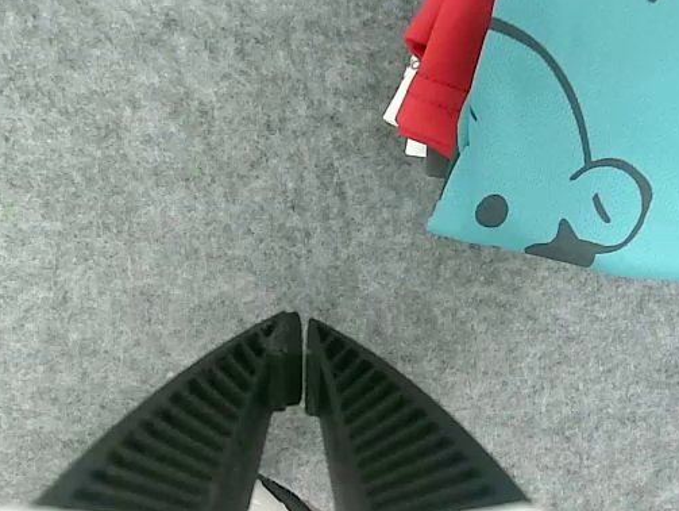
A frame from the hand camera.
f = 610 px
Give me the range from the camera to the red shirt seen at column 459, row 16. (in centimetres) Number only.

18.0

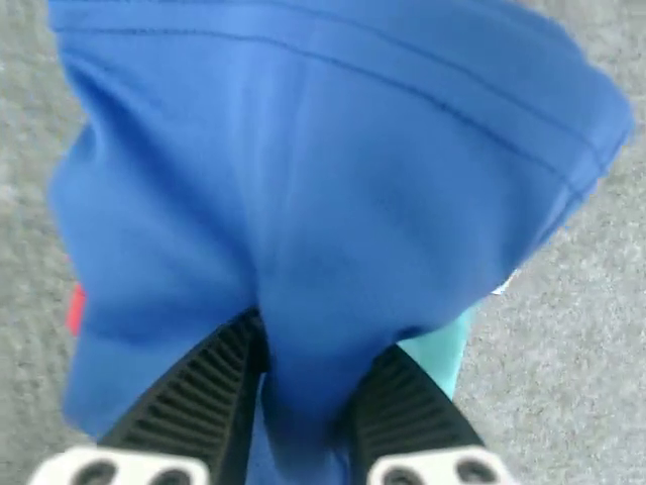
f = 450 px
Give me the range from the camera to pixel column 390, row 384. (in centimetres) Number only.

9.8

